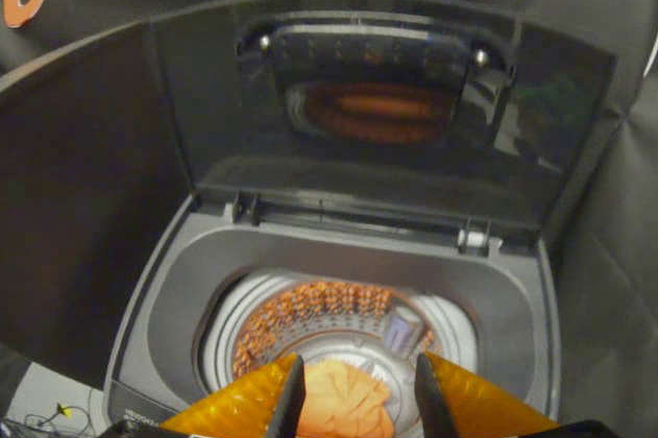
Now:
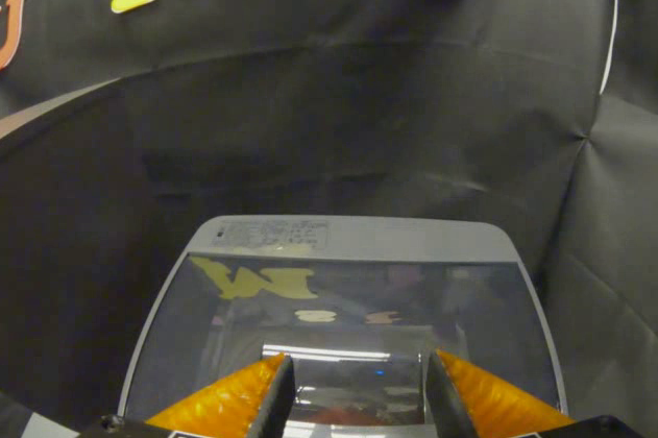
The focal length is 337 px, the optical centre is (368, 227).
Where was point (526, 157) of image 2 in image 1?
[558, 127]
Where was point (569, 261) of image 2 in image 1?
[588, 239]
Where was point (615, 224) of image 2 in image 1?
[639, 210]
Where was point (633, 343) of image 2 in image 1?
[635, 336]
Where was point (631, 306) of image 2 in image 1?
[640, 297]
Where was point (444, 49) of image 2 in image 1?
[485, 9]
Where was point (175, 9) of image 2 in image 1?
out of view
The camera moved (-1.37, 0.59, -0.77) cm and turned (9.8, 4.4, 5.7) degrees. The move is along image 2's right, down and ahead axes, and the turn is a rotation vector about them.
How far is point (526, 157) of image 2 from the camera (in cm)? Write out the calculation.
Match in image 1: (558, 127)
Lens distortion: too large to triangulate
Depth by eye ~ 58.8 cm
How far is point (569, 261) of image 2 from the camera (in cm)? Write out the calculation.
Match in image 1: (588, 239)
Lens distortion: too large to triangulate
Depth by eye ~ 58.1 cm
